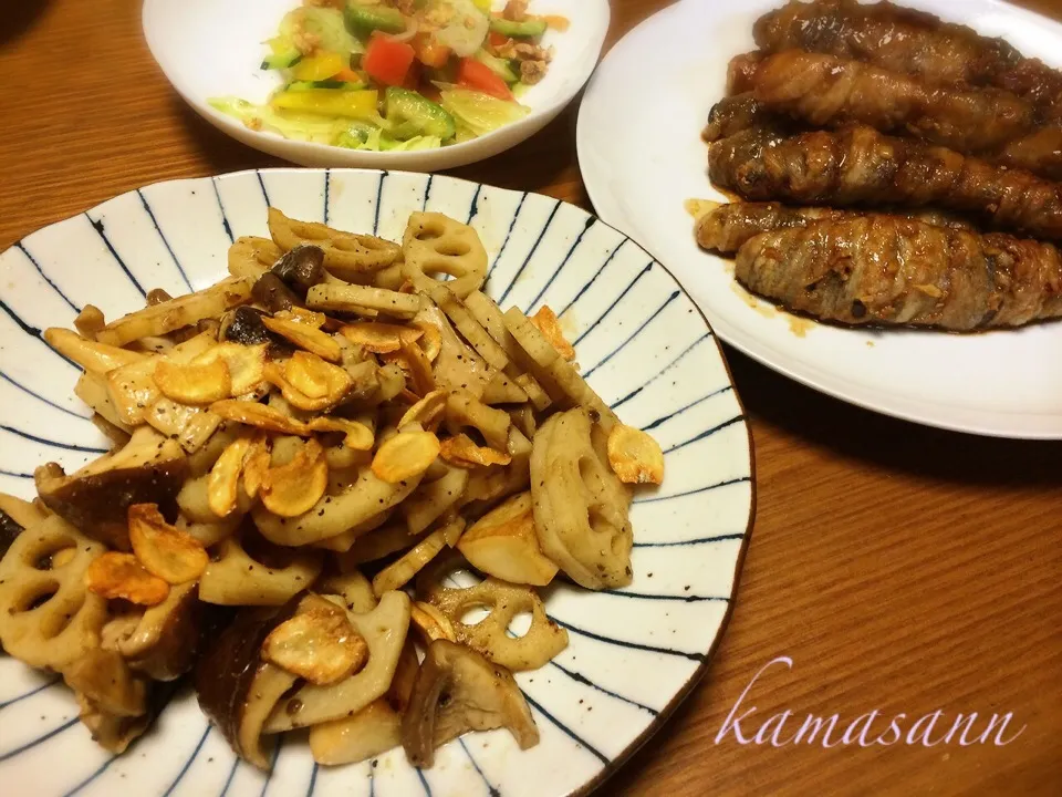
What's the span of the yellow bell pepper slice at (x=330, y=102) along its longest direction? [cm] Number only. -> 4.7
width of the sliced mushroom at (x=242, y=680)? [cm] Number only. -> 2.4
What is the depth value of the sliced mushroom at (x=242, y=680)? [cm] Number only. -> 24.8
